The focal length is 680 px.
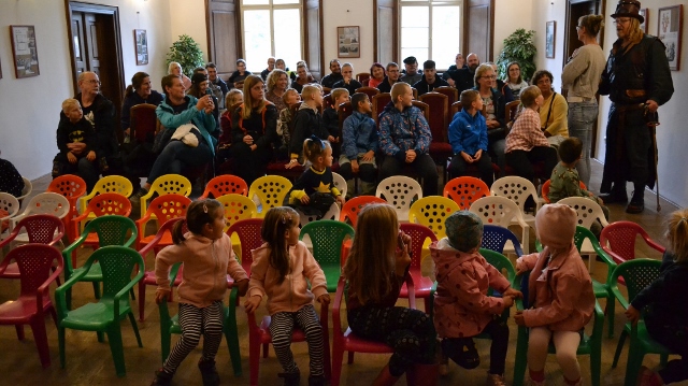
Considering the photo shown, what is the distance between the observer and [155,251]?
4277 mm

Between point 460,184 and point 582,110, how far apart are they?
2298mm

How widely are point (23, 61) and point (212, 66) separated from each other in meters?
3.08

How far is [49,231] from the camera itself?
4.21 metres

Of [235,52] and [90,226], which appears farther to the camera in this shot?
[235,52]

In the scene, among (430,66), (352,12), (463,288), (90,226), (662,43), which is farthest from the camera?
(352,12)

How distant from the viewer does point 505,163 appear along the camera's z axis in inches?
243

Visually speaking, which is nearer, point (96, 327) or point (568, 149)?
point (96, 327)

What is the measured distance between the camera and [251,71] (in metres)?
13.9

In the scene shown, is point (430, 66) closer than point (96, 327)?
No

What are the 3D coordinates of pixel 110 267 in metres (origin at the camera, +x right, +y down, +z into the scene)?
(-1.21, 0.38, 3.52)

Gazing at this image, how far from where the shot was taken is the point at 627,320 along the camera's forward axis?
379 centimetres

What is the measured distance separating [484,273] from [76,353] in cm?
219

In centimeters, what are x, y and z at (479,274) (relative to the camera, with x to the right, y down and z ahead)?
(59, 35, 294)

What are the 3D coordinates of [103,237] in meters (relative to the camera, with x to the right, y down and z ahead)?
(-1.46, 0.27, 4.12)

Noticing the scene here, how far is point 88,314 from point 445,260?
1795mm

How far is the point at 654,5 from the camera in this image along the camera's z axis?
6.98 meters

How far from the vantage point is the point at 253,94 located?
6.55 metres

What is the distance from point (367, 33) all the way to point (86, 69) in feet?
18.0

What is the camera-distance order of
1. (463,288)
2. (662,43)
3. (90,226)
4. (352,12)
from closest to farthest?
1. (463,288)
2. (90,226)
3. (662,43)
4. (352,12)

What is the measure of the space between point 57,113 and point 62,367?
6.43 m

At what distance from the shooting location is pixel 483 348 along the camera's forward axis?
11.7 feet

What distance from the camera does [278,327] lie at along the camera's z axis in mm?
3088
